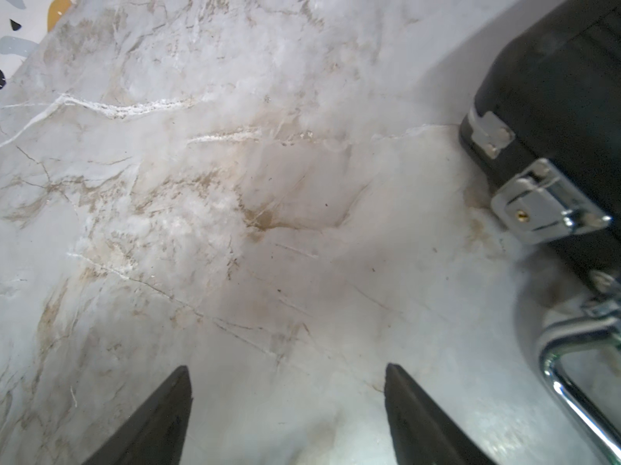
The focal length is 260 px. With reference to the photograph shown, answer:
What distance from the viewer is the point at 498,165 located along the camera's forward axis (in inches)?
4.87

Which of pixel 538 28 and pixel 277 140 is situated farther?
pixel 277 140

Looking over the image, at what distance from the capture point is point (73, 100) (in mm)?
264

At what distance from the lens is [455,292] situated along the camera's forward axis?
0.14m

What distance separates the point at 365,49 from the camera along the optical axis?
0.18m

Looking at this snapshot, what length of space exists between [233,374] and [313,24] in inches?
9.41

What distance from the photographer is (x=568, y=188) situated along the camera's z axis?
96 mm

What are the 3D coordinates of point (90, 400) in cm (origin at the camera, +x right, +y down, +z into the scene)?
(-17.8, 12.7, 19.7)

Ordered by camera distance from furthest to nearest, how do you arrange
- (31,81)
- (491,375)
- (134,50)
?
1. (31,81)
2. (134,50)
3. (491,375)

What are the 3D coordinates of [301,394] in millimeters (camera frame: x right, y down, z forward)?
(-6, 90, 156)

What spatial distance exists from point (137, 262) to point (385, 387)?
203 millimetres

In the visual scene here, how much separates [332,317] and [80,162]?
28.6 centimetres

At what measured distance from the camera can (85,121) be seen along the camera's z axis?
0.831 feet

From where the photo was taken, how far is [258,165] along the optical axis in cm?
18.8

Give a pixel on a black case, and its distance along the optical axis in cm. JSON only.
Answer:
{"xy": [586, 101], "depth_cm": 8.5}

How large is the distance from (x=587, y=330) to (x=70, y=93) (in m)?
0.44

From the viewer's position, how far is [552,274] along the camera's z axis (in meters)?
0.14

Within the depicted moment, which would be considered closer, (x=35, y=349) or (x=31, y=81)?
(x=35, y=349)
